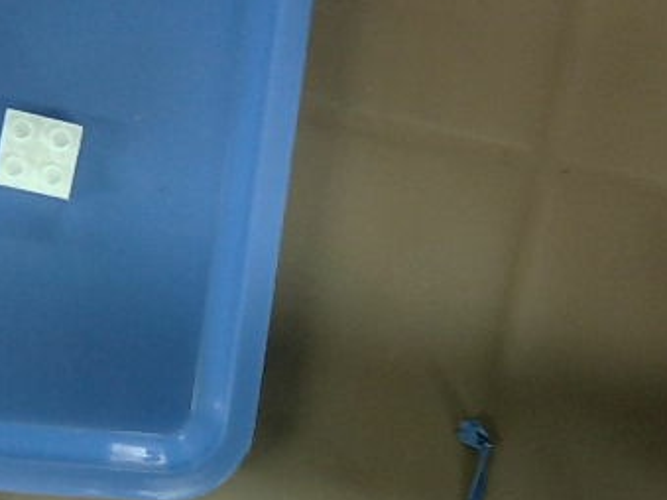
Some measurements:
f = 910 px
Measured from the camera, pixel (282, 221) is 43.6 cm away.
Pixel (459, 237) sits 45.9 cm from the camera.
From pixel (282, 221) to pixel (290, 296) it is 3.6 cm.
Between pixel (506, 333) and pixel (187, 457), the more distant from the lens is pixel (506, 333).
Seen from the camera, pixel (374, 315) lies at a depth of 44.8 cm.
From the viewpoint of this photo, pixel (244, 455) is 40.2 cm away.
